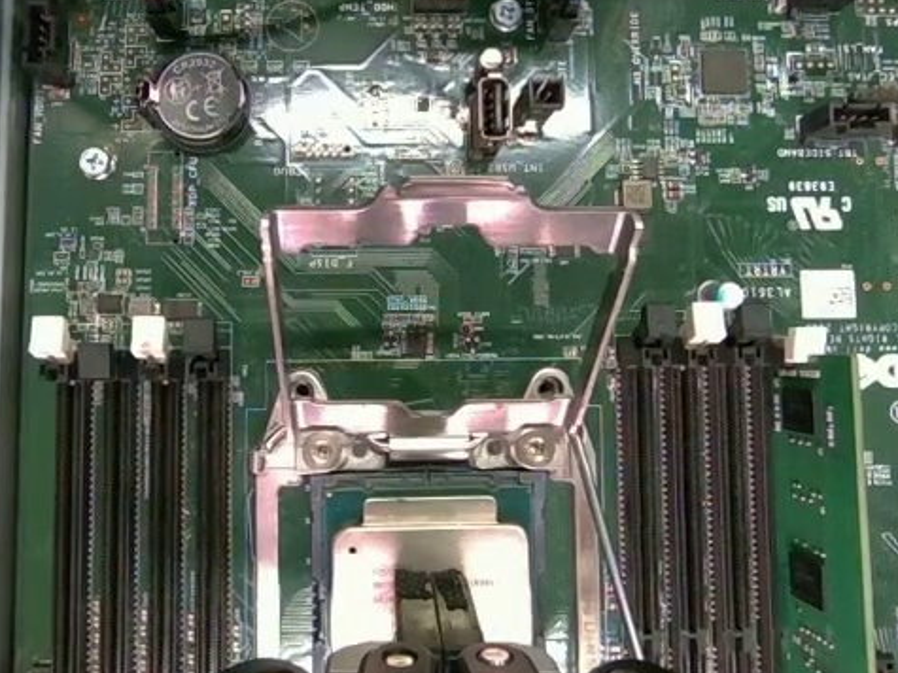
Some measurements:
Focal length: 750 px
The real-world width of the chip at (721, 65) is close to 11 mm.
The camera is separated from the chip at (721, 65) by 176 mm.
